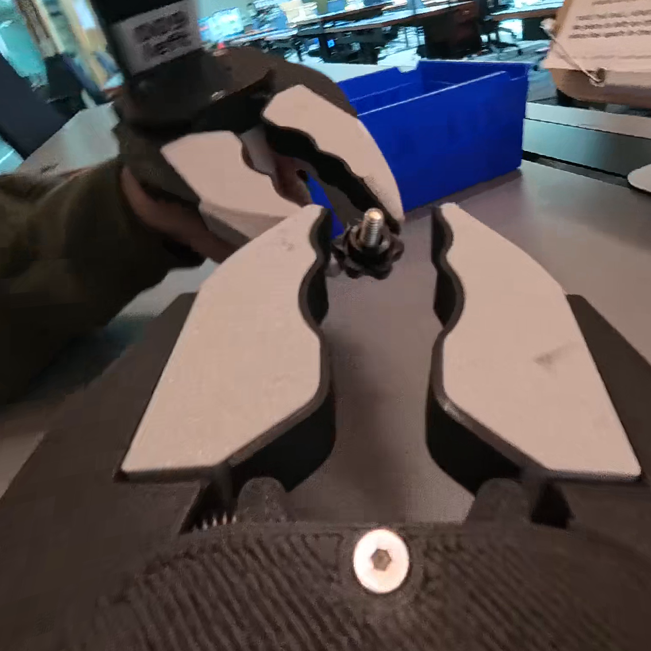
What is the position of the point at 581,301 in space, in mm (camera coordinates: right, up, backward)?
(51, 5, -87)

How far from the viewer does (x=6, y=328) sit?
0.31 metres

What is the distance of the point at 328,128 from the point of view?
0.574 ft

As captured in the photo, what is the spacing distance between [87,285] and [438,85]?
0.45 metres

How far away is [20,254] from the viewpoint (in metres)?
0.29

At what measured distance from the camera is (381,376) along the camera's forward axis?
10.22 inches

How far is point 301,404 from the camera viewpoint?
7.6 centimetres

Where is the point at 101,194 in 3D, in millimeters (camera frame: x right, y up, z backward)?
(-125, 77, -270)

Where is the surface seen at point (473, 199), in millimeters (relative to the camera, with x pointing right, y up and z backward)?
(140, 119, -404)

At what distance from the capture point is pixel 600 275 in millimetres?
276

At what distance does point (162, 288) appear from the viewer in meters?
0.41

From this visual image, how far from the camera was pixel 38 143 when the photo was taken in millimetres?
1195

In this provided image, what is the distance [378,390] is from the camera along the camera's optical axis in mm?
254
